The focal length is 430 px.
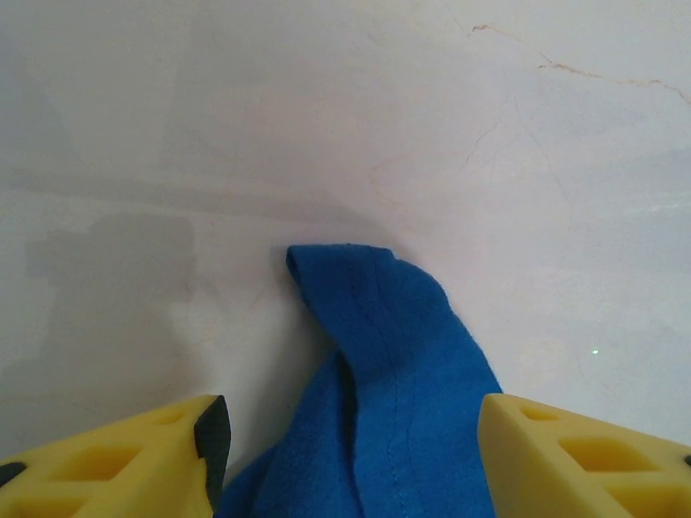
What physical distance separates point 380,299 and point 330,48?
0.07 m

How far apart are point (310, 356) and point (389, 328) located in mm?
23

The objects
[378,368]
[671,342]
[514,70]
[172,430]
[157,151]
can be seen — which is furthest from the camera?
[671,342]

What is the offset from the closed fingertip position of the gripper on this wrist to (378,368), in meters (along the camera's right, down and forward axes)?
(0.007, -0.005, 0.021)

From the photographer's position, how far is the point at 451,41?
0.430 ft

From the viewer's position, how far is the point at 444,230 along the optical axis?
13.1cm

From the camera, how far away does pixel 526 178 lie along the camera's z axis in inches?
5.78

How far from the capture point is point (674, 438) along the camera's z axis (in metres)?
0.19

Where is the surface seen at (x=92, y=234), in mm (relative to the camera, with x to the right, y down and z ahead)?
(-53, -5, 89)

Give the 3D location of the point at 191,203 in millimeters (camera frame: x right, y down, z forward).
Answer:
(-36, -13, 97)

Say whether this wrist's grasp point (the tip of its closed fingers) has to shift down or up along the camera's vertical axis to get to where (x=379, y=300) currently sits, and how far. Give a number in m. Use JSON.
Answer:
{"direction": "up", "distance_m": 0.023}

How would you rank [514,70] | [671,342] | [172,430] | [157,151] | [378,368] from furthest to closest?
[671,342] → [514,70] → [378,368] → [157,151] → [172,430]

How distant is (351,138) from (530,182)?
71 mm

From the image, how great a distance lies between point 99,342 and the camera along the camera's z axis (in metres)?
0.09

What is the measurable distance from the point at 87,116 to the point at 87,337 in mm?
46

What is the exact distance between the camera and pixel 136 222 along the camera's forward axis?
9.2 cm

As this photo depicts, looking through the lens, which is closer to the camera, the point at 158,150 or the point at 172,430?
the point at 172,430

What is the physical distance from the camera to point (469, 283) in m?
0.14

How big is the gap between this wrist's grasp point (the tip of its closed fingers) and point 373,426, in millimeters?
24

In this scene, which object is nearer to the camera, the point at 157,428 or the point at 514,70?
the point at 157,428

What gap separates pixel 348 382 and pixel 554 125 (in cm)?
11.8

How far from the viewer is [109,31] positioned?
0.294ft

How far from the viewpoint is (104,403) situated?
90mm

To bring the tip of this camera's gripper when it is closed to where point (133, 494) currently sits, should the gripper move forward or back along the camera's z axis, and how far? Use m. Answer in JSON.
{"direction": "back", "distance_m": 0.037}

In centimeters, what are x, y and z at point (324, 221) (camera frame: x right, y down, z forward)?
(-0.6, -1.0, 11.3)

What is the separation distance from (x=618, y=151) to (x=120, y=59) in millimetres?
178
